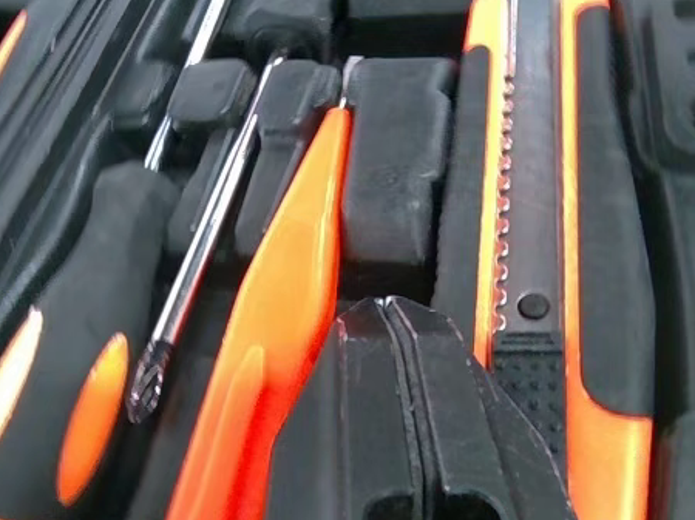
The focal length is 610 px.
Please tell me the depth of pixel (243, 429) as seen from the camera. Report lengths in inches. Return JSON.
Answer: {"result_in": 3.4}
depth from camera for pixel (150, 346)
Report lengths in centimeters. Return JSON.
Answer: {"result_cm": 10.8}
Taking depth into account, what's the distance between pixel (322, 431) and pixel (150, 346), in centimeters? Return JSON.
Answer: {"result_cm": 5.6}
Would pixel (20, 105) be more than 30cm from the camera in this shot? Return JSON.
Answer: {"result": false}
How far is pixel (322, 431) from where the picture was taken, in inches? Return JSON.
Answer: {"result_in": 2.4}
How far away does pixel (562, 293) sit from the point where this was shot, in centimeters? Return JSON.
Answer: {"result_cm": 9.7}
